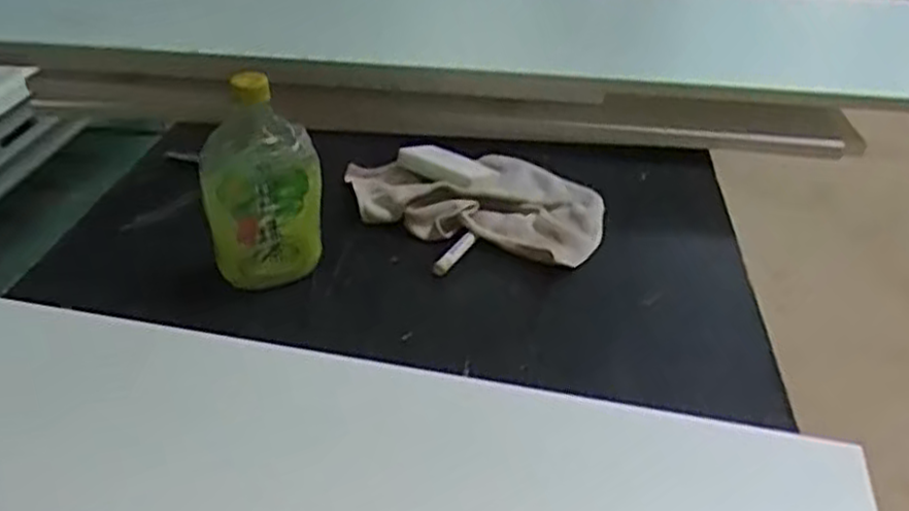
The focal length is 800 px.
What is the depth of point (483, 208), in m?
0.838
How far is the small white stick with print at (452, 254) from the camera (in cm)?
77.5
